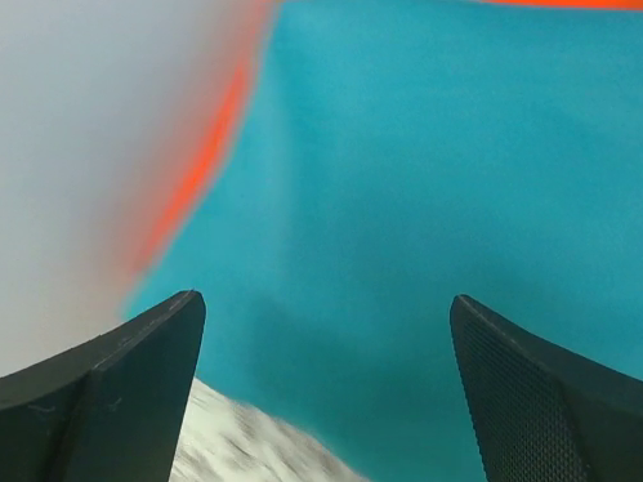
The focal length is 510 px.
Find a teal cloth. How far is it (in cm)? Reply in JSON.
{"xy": [541, 163], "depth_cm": 18.6}
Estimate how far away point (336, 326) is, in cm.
20.6
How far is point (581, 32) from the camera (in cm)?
18.7
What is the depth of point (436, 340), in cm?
19.2
